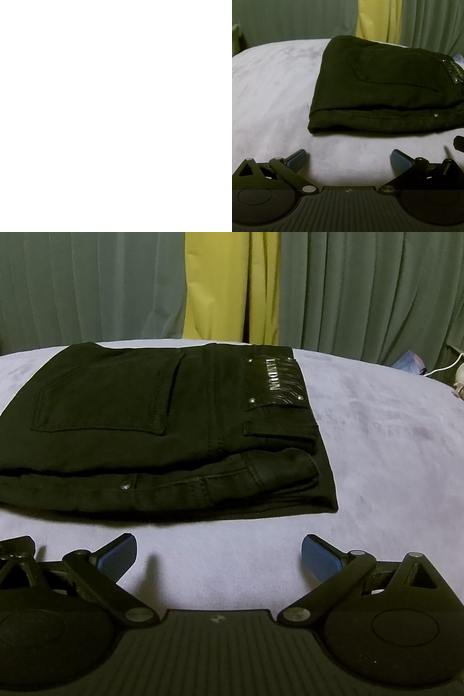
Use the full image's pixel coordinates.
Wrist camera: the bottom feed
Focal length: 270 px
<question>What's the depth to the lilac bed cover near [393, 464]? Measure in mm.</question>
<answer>249</answer>
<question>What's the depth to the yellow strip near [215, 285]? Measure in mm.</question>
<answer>875</answer>
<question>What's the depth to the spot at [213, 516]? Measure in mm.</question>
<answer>196</answer>
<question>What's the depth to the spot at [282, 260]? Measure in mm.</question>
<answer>861</answer>
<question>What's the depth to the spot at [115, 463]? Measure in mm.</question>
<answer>190</answer>
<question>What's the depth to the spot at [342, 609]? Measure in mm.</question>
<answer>55</answer>
